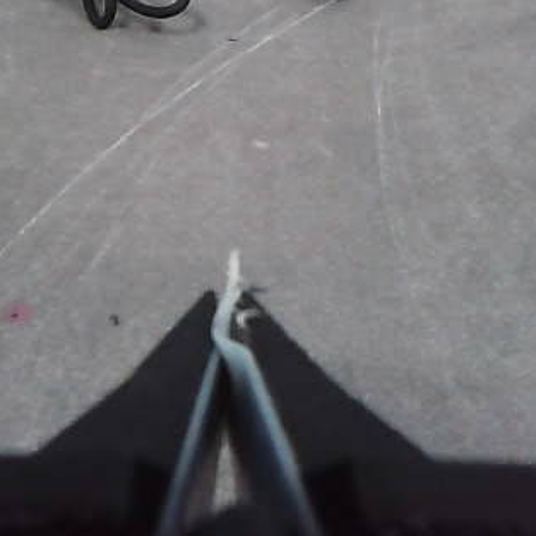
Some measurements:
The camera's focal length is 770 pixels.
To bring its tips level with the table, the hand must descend 10.7 centimetres.
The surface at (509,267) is 0.0 centimetres above the table.
